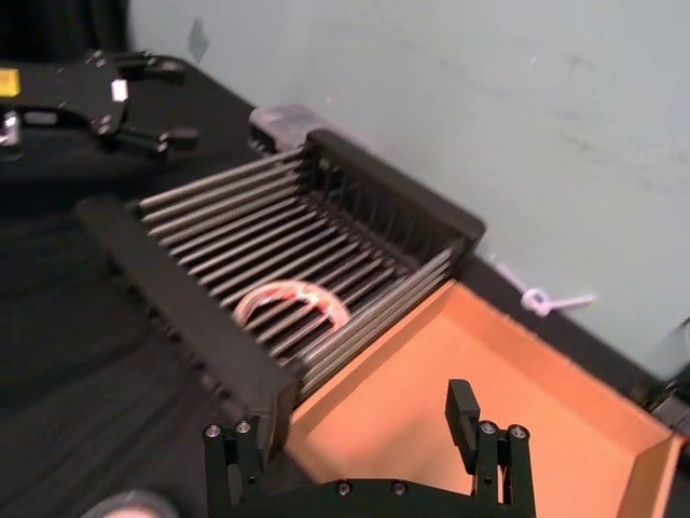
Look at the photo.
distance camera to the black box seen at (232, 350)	23.6 cm.
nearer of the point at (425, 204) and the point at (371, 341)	The point at (371, 341).
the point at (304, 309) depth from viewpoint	36.3 cm.
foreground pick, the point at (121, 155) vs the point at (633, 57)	The point at (633, 57).
